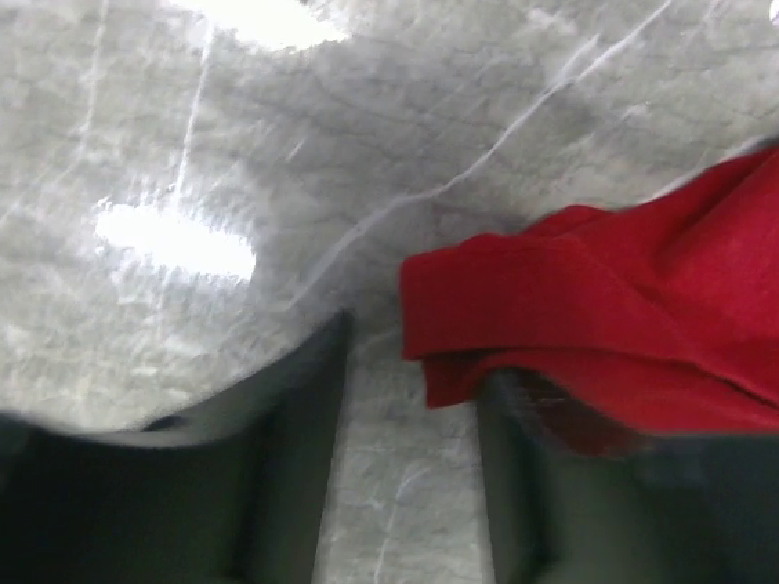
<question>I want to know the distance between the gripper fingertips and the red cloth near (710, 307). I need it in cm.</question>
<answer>The gap is 8 cm.</answer>
